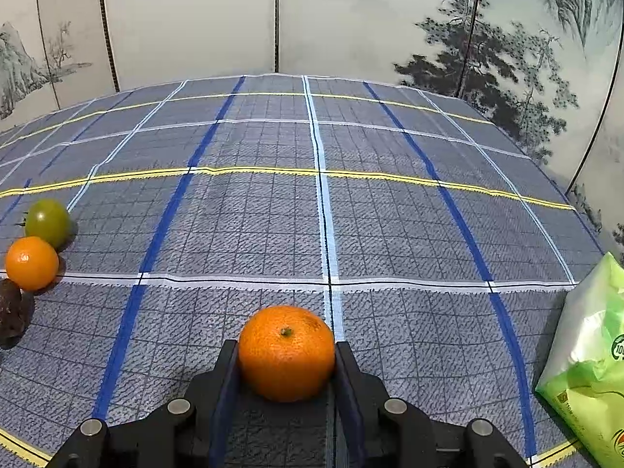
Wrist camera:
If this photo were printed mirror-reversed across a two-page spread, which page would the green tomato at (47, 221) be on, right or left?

right

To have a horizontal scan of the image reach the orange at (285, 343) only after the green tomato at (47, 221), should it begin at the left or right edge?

left

